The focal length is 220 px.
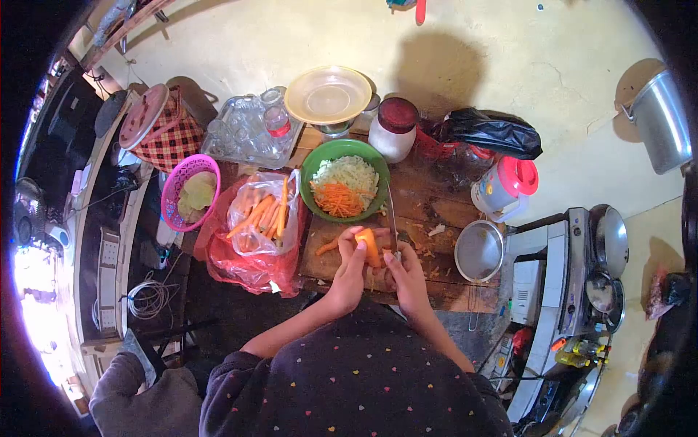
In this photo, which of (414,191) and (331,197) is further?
(414,191)

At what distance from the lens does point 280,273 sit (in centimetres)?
56.6

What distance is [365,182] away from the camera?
2.057ft

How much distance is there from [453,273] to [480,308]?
0.170 metres

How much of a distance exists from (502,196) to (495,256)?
0.590 ft

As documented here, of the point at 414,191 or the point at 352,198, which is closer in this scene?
the point at 352,198

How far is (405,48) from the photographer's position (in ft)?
1.422

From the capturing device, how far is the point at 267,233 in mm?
593

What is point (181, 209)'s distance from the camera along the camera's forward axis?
558 millimetres

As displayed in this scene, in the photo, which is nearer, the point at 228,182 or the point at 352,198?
the point at 352,198

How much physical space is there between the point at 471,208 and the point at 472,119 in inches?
11.00

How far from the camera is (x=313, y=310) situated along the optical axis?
1.076ft

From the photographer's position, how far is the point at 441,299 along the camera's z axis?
23.52 inches

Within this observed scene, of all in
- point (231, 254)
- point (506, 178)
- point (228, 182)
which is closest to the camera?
point (506, 178)

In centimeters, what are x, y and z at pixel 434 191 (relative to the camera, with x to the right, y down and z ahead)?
(23.6, -8.6, 66.4)

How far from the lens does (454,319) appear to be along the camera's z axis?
1242mm

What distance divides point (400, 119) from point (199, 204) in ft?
1.998

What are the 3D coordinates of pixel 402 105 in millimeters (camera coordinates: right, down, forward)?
(114, -293, 512)

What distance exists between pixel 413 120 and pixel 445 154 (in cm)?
19.7

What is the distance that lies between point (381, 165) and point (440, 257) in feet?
1.050

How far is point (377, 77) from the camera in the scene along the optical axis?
55.3cm

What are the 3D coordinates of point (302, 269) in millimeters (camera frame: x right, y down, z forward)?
(-153, 137, 589)

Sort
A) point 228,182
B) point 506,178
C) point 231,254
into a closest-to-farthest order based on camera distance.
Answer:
point 506,178, point 231,254, point 228,182
